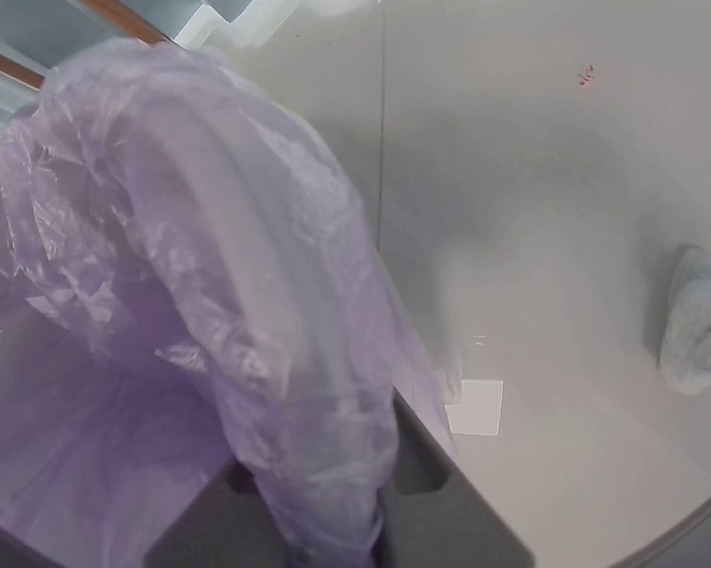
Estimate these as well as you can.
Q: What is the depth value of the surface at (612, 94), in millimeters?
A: 210 mm or so.
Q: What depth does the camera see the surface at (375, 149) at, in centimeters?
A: That's 29.1 cm.
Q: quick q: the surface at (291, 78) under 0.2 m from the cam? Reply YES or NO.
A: NO
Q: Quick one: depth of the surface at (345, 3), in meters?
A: The depth is 0.311 m.
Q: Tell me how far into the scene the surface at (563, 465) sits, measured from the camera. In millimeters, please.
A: I'd estimate 227 mm.
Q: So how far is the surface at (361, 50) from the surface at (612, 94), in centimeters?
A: I'd say 28.4 cm.
